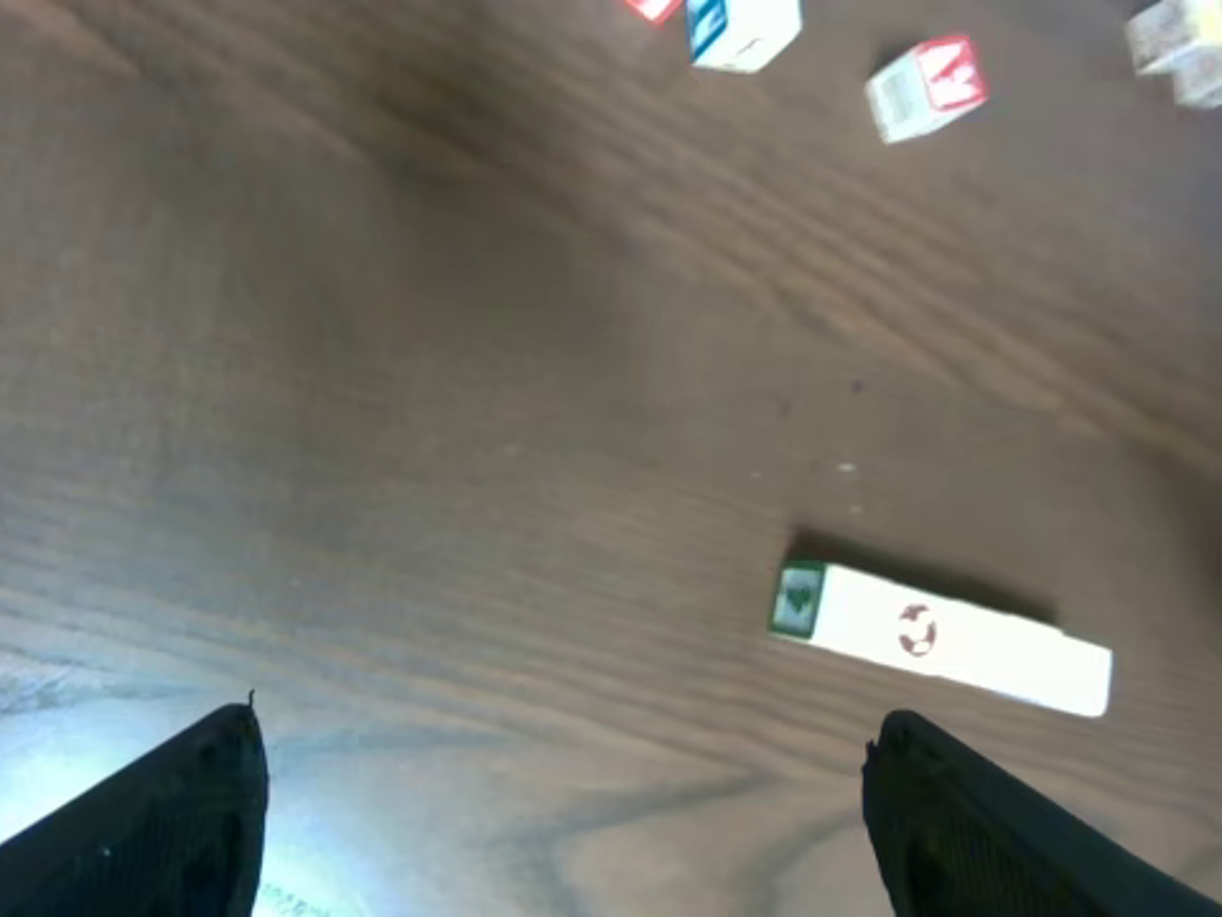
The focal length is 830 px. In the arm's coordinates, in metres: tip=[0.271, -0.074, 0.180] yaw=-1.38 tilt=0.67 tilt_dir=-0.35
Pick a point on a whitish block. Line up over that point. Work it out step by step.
Whitish block: pixel (905, 627)
Going straight down, the gripper lands at: (345, 620)
Gap right in the picture: about 0.201 m
Gap up in the picture: about -0.005 m
Picture right, in the arm's axes = (cos(yaw), sin(yaw)) = (cos(-1.38), sin(-1.38)) = (0.190, -0.982)
Picture up, in the arm's axes = (-sin(yaw), cos(yaw)) = (0.982, 0.190)
Move = gap right * picture right + gap up * picture up = 0.201 * (0.190, -0.982) + (-0.005) * (0.982, 0.190) = (0.033, -0.198) m
Target = tip + move = (0.271, -0.074) + (0.033, -0.198) = (0.304, -0.272) m
Distance to move = sqrt(0.033^2 + (-0.198)^2) = 0.201 m
Lined up before the move (within 0.02 m)? 0.201 >= 0.02, so no
